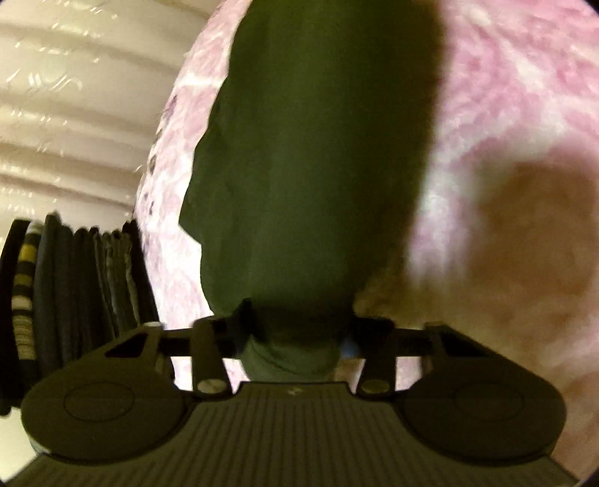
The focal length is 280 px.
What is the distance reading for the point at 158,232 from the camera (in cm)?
41.8

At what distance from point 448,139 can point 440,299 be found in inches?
3.26

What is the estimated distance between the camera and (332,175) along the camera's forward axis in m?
0.128

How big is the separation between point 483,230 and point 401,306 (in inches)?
2.29

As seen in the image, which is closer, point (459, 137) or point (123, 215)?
point (459, 137)

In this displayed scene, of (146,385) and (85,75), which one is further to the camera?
(85,75)

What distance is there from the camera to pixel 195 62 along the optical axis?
1.271ft

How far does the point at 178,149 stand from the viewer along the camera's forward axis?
0.378 meters

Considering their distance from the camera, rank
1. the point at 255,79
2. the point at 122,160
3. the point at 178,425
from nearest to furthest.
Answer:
the point at 178,425 → the point at 255,79 → the point at 122,160

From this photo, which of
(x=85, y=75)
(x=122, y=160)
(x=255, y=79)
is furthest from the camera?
(x=122, y=160)

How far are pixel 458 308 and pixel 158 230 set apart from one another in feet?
1.403

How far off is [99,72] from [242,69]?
0.943m

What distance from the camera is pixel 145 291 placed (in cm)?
42.4

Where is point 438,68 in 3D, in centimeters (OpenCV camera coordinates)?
(8.3, -10.2, 12.2)

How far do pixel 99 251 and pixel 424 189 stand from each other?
1.705 ft

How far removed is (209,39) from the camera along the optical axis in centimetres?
36.6

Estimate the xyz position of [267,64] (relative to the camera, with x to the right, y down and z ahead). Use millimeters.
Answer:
(-23, -149, 194)

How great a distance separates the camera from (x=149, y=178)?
0.478 m

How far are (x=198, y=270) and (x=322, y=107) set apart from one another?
241 mm

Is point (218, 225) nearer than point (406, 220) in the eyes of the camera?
No

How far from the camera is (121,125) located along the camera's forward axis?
33.89 inches

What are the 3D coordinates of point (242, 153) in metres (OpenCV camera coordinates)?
(-0.045, -0.077, 0.222)

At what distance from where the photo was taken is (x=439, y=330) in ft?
0.288
